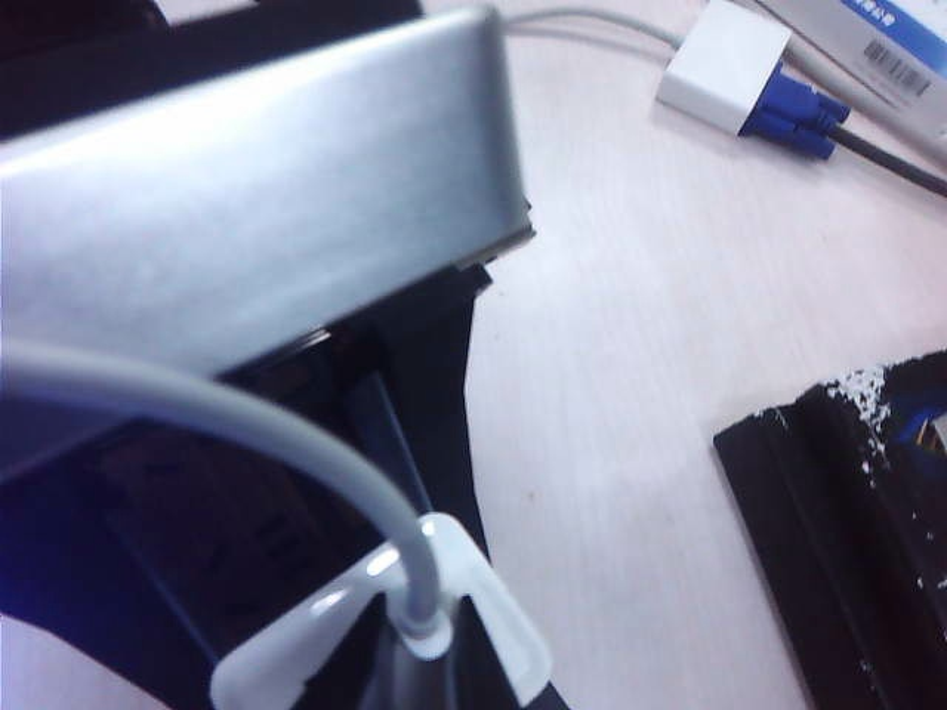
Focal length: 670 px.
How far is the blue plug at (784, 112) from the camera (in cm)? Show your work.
True size ≈ 2.8 cm
Opposite edges: (761, 99), (825, 135)
Size in pixels = √((825 - 761)² + (135 - 99)²) = 73 px
Distance = focal length · true size / size in pixels = 670 · 2.8 / 73 = 25.7 cm
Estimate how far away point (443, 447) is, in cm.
13.2
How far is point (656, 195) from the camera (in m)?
0.252
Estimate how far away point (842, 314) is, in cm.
23.7
